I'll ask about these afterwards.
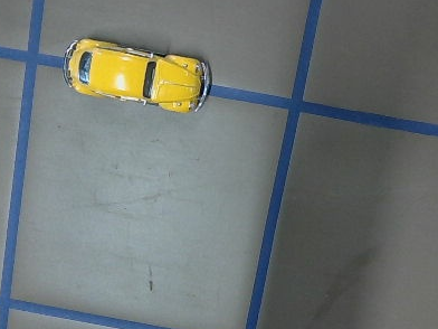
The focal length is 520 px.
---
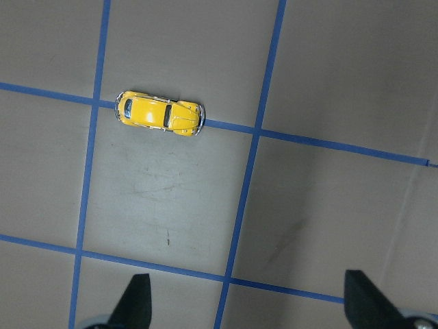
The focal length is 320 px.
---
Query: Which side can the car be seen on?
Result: left
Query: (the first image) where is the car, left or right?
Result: left
